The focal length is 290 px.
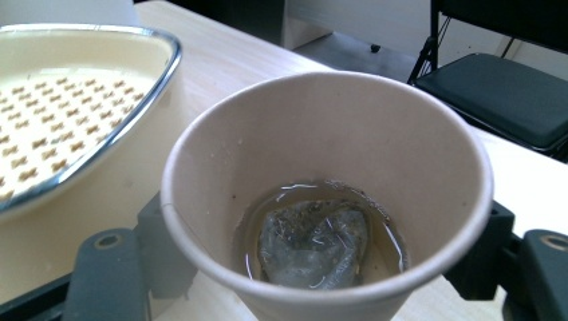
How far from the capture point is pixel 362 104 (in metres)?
0.10

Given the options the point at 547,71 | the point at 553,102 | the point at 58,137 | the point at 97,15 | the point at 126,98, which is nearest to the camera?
the point at 58,137

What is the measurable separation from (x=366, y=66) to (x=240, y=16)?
77.3cm

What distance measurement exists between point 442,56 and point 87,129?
4.795 ft

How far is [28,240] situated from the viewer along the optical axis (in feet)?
0.29

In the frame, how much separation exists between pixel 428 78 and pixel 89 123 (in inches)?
35.59

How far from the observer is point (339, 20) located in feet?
5.05

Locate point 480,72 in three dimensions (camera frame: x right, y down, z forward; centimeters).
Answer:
(59.3, -26.3, 87.1)

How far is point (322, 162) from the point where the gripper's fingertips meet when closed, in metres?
0.01

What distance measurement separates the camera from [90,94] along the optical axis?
0.17 metres

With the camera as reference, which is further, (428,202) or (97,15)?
(97,15)

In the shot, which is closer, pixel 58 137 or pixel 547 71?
pixel 58 137

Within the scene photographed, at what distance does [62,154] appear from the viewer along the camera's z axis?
0.427ft

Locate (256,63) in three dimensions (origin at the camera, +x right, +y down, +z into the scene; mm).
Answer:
(-39, -142, 426)

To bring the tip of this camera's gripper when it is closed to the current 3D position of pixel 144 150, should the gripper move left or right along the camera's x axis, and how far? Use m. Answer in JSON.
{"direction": "left", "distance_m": 0.065}

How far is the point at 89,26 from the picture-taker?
0.574 ft

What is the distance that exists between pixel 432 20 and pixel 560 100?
1.291 feet

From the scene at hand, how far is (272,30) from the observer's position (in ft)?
4.71

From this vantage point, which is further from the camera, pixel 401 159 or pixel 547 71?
pixel 547 71

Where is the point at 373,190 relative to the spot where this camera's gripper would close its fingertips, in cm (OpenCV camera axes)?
(2.7, 0.6, 0.3)

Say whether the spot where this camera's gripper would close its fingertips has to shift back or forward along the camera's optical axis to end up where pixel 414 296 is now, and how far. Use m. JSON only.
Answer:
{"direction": "forward", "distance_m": 0.073}

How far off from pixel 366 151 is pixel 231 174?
0.05m

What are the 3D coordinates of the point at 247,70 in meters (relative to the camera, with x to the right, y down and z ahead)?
(-0.051, -0.127, 0.410)

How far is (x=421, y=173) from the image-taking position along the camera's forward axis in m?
0.09

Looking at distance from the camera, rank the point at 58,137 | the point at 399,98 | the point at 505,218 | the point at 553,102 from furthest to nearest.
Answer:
the point at 553,102 > the point at 58,137 > the point at 399,98 > the point at 505,218

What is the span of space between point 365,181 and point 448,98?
80.9 cm

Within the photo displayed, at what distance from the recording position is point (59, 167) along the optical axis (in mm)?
125
